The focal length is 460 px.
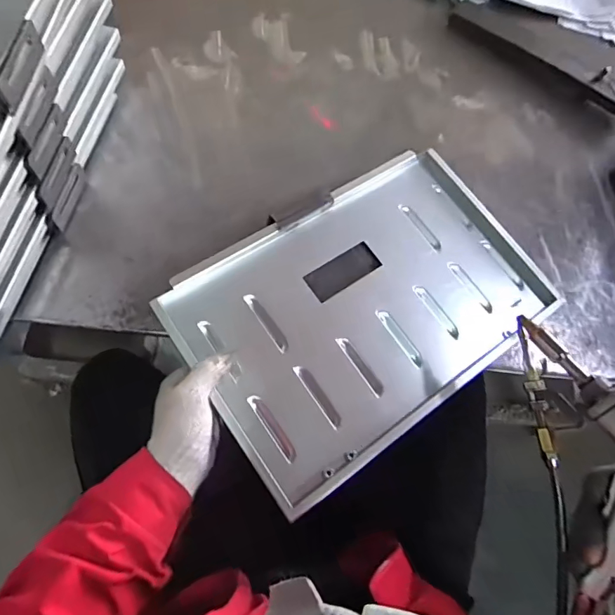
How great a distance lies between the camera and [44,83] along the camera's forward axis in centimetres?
46.1

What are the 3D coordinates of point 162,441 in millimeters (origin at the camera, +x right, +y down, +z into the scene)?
(-135, 125, 432)

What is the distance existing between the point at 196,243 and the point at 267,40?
36.3cm

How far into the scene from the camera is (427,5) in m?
0.78

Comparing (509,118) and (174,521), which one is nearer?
(174,521)

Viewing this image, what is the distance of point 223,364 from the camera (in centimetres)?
46.6

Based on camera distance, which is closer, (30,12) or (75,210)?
(30,12)

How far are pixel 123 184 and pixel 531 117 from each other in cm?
60.7

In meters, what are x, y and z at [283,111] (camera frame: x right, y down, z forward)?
(-0.034, -0.281, 0.664)

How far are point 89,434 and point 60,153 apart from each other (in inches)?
15.53

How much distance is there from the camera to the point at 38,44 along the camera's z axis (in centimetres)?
42.4

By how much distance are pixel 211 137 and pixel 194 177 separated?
6.6 cm

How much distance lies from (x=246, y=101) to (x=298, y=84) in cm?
8.1

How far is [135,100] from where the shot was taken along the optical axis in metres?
0.64

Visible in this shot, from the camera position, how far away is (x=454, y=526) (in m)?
0.61

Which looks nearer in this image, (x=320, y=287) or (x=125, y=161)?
(x=320, y=287)

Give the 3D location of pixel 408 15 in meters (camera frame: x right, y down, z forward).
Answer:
(0.168, -0.486, 0.770)

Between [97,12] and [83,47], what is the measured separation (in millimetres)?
54

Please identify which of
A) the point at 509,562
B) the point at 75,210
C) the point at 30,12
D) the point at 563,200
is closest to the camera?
the point at 30,12

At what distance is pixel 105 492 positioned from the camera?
0.42m

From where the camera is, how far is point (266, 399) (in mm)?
492

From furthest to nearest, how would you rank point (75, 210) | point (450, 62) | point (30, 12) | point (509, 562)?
point (509, 562)
point (450, 62)
point (75, 210)
point (30, 12)

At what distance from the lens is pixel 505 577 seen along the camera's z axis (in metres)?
1.02
